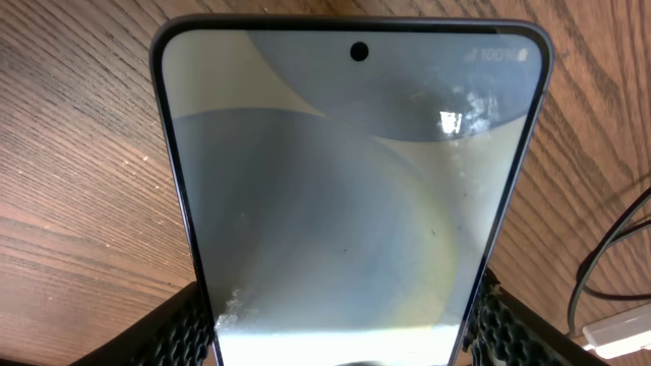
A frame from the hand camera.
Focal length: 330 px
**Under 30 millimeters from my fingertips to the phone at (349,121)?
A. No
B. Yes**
A

